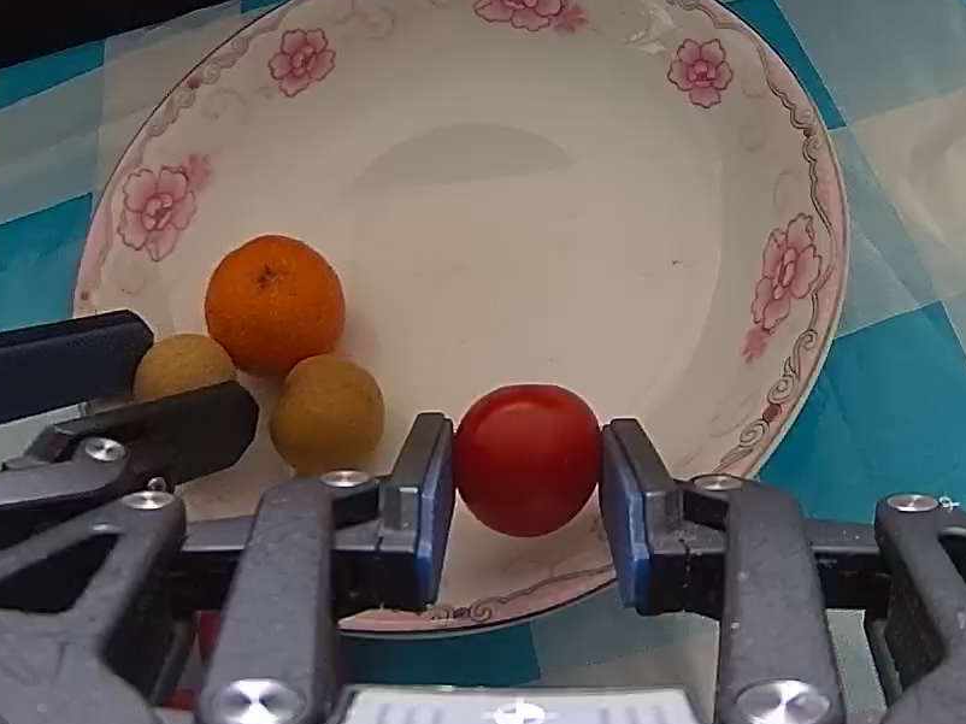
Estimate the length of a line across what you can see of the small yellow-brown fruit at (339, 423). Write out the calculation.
True size ≈ 2.3 cm
Opposite edges: (281, 398), (377, 440)
Size in the image = √((377 − 281)² + (440 − 398)²) = 105 px
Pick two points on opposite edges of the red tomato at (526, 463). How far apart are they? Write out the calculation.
True size ≈ 2.4 cm
Opposite edges: (526, 384), (526, 536)
Size in the image = 536 − 384 = 152 px
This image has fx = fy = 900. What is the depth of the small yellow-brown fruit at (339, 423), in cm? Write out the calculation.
Distance from the camera = focal length × true size / size in the image = 900 × 2.3 / 105 = 19.7 cm
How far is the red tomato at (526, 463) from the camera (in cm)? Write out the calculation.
Distance from the camera = focal length × true size / size in the image = 900 × 2.4 / 152 = 14.2 cm
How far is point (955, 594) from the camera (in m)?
0.068
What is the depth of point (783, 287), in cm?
18.4
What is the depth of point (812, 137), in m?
0.191
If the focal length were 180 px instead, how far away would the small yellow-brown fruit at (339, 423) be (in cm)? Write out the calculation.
Distance from the camera = focal length × true size / size in the image = 180 × 2.3 / 105 = 3.9 cm
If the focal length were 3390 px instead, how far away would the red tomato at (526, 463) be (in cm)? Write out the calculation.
Distance from the camera = focal length × true size / size in the image = 3390 × 2.4 / 152 = 53.5 cm
